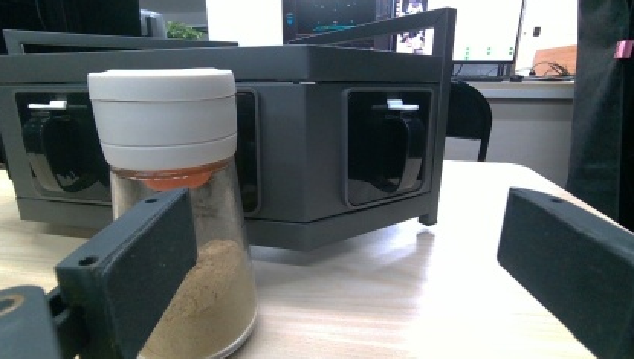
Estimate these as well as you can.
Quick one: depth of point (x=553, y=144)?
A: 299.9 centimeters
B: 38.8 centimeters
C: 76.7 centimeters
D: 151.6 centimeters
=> D
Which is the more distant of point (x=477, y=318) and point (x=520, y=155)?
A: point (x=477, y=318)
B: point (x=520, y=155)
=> B
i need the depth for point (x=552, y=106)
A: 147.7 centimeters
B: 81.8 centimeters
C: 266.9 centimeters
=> A
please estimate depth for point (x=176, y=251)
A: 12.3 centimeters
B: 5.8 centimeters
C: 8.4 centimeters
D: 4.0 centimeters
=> C
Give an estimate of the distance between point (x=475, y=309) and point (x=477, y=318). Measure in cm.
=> 0.9 centimeters.
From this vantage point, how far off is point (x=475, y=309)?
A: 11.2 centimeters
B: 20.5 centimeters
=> B
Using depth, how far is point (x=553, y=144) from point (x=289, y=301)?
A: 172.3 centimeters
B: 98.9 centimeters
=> A
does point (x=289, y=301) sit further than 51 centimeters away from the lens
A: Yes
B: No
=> B
